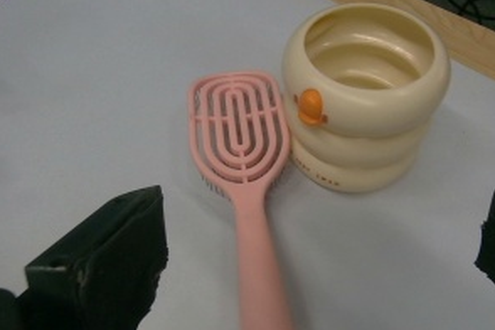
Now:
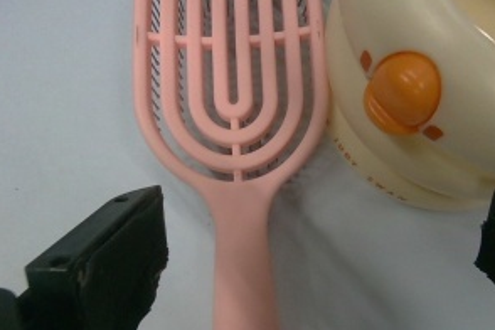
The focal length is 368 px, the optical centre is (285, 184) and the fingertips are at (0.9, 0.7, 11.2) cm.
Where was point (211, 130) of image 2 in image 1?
[230, 158]
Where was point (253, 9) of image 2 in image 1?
[246, 103]
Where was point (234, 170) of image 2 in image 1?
[243, 177]
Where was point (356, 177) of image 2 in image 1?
[312, 184]
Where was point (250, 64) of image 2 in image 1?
[247, 126]
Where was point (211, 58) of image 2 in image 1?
[227, 126]
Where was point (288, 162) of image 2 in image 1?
[272, 170]
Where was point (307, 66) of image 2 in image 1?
[277, 124]
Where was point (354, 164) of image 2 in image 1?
[308, 169]
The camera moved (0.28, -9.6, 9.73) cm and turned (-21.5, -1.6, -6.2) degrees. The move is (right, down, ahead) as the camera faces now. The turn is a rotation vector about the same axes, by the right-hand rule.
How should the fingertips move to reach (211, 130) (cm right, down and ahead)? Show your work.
Match in image 1: (230, 158)
Lens distortion: small
Corrected for the turn = (230, 158) rotated by (21.5, 1.6, 6.2) degrees = (247, 3)
Shift in y = 3 - 130 = -127 px
Pixels from centre = 3 - 184 = -181 px
Depth = (focal length * move down - pixels from centre * move ahead) / shift = (368 * (-9.6) - (-181) * 9.73) / (-127) = (-3532.8 - (-1761.13)) / (-127) = -1771.67 / (-127) = 14.0 cm
Right of the camera = (x - centre x) * depth / focal length = (211 - 285) * 14.0 / 368 = -2.8 cm
Down from the camera = (y - centre y) * depth / focal length = (130 - 184) * 14.0 / 368 = -2.1 cm
Offset = (right, down, depth) - fingertips = (-2.8, -2.1, 14.0) - (0.9, 0.7, 11.2) = (-3.7, -2.8, 2.8) cm
If I closed now, would that point be between the fingertips? no
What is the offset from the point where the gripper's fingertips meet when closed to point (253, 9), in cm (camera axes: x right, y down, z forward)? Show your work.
Match in image 1: (246, 103)
Lens distortion: small
Corrected for the turn = (246, 103) rotated by (21.5, 1.6, 6.2) degrees = (269, -67)
Shift in y = -67 - 9 = -76 px
Pixels from centre = -67 - 184 = -251 px
Depth = (focal length * move down - pixels from centre * move ahead) / shift = (368 * (-9.6) - (-251) * 9.73) / (-76) = (-3532.8 - (-2442.23)) / (-76) = -1090.57 / (-76) = 14.3 cm
Right of the camera = (x - centre x) * depth / focal length = (253 - 285) * 14.3 / 368 = -1.2 cm
Down from the camera = (y - centre y) * depth / focal length = (9 - 184) * 14.3 / 368 = -6.8 cm
Offset = (right, down, depth) - fingertips = (-1.2, -6.8, 14.3) - (0.9, 0.7, 11.2) = (-2.1, -7.5, 3.1) cm
If I closed now, would that point be between the fingertips? no
